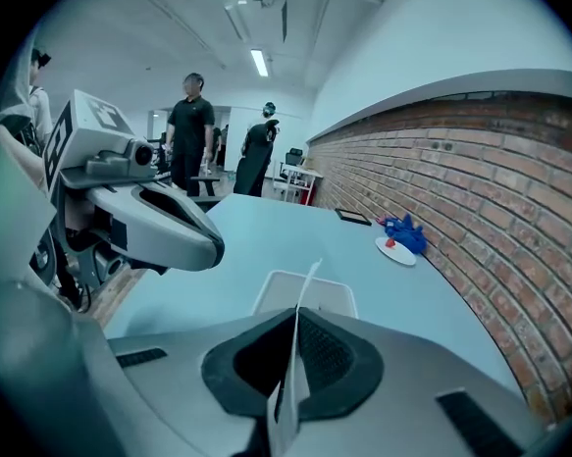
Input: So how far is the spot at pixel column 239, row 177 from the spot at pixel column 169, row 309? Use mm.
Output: 1079
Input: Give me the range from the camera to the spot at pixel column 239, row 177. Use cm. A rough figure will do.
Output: 110
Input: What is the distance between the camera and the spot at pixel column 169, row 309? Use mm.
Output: 167
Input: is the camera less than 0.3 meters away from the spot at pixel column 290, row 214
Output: no
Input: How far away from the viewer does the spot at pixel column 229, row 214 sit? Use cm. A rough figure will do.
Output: 46
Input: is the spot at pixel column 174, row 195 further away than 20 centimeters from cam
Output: no
